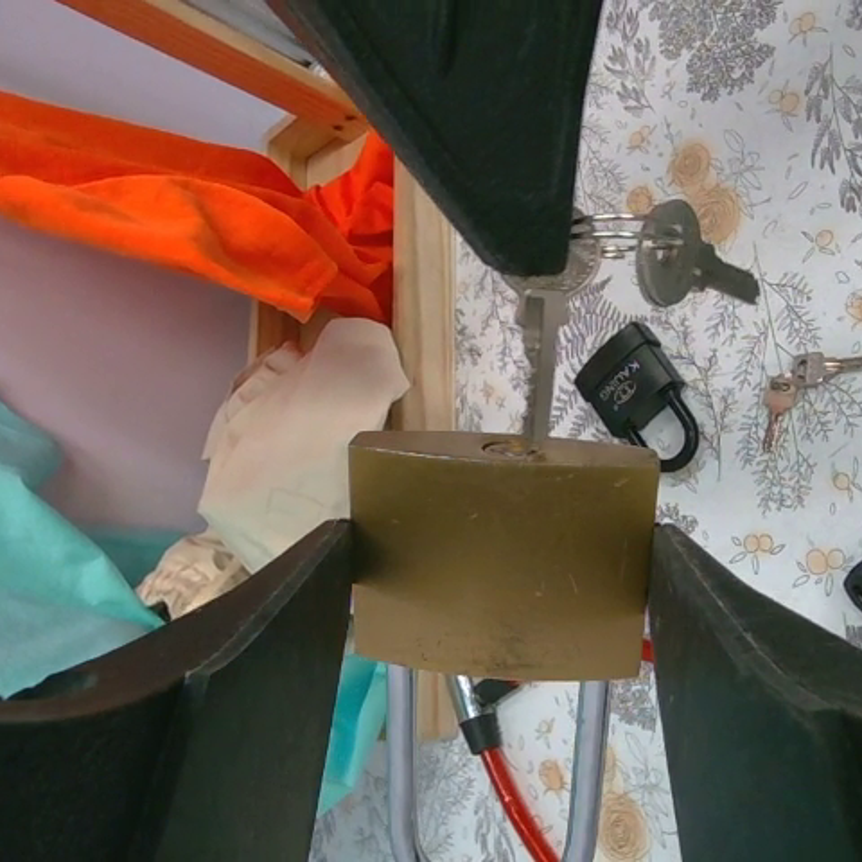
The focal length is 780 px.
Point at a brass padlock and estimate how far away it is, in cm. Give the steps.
Position in the image: (501, 552)
Opposite edges: (488, 675), (506, 437)
Size in the image = sqrt((506 - 488)^2 + (675 - 437)^2) = 239 px
Actual size: about 4.6 cm
Depth = focal length * actual size / size in the image = 780 * 4.6 / 239 = 15.0 cm
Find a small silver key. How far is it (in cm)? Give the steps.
Position in the image: (782, 390)
Opposite edges: (779, 436), (782, 375)
Size in the image = sqrt((782 - 779)^2 + (436 - 375)^2) = 61 px
Actual size: about 3.3 cm
Depth = focal length * actual size / size in the image = 780 * 3.3 / 61 = 42.2 cm
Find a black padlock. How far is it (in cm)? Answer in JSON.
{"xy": [629, 385], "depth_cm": 45.9}
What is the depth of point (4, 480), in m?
0.54
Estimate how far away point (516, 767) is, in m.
0.51
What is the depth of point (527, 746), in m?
0.51
